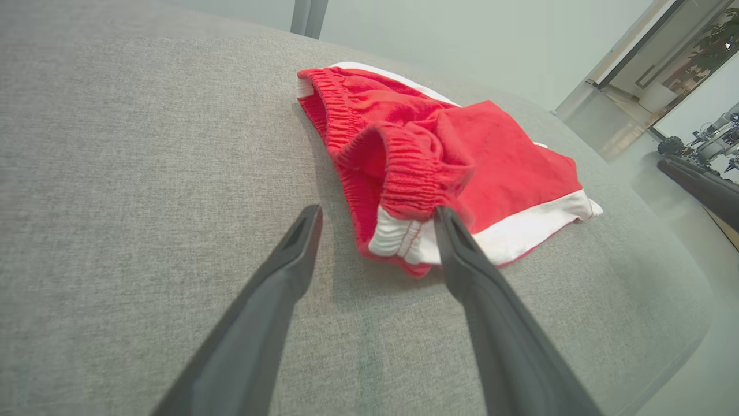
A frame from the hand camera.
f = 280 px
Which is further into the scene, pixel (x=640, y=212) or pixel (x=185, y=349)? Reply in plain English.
Pixel (x=640, y=212) is further.
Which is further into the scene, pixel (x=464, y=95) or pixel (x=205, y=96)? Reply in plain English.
Pixel (x=464, y=95) is further.
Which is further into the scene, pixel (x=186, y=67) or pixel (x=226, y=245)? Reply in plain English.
Pixel (x=186, y=67) is further.
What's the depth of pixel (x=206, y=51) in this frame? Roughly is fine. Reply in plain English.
Depth: 22 centimeters.
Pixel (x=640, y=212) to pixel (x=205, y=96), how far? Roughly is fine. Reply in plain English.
Somewhere around 55 centimeters.
